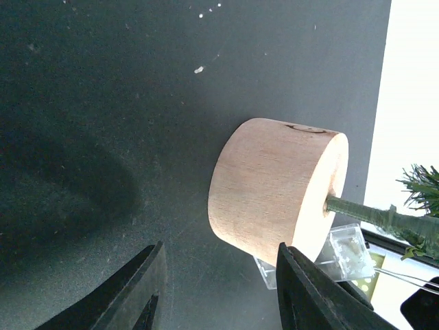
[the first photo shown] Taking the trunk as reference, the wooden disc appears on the left side in the photo.
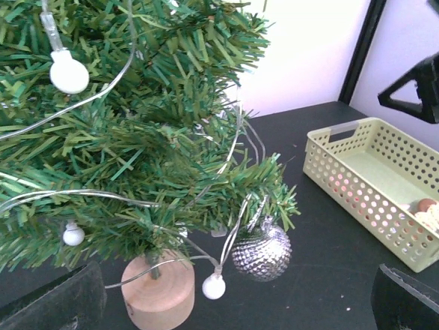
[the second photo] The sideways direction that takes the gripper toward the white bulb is left.
